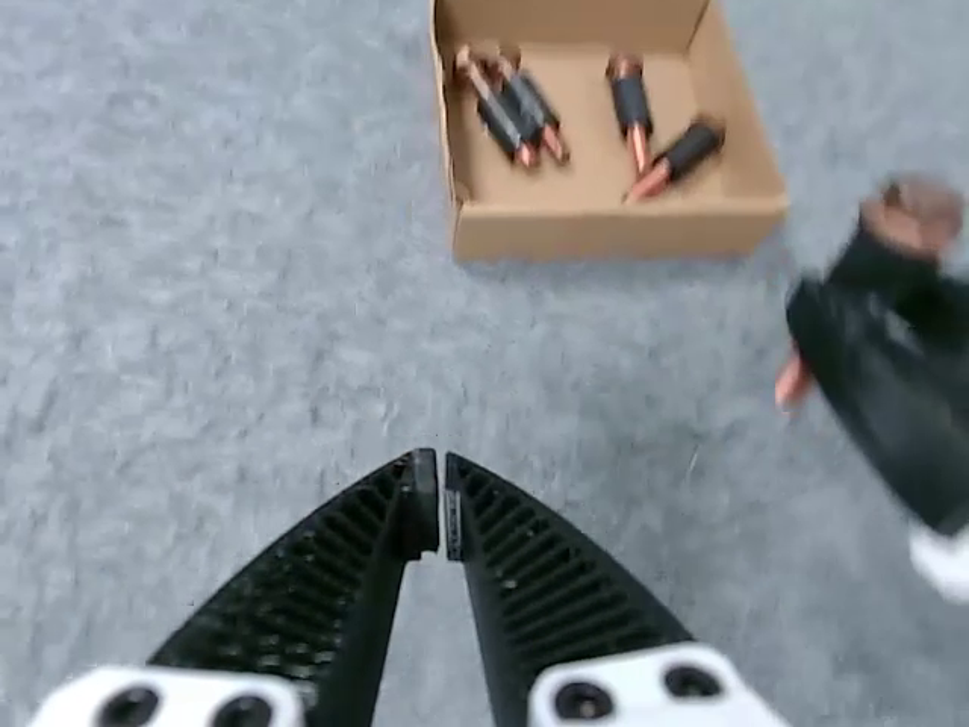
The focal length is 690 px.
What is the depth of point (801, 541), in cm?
27.3
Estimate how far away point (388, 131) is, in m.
0.36
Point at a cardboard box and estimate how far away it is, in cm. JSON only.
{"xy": [553, 212], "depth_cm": 29.4}
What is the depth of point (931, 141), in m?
0.37
